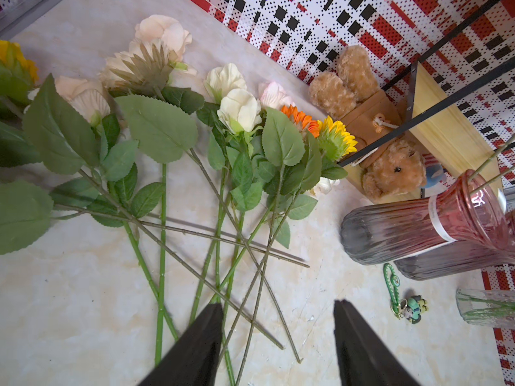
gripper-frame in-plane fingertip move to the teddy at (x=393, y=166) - right: 23.3 centimetres, then down: 6.9 centimetres
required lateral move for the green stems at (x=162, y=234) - left
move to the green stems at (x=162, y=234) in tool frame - left: 14.4 centimetres, then down: 8.0 centimetres, then forward: 15.7 centimetres
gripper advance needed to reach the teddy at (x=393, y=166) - 34.7 centimetres
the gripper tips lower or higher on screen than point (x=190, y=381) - higher
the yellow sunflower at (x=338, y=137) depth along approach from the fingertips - 32.2 centimetres
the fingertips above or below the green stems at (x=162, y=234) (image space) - below
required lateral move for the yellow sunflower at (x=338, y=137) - right
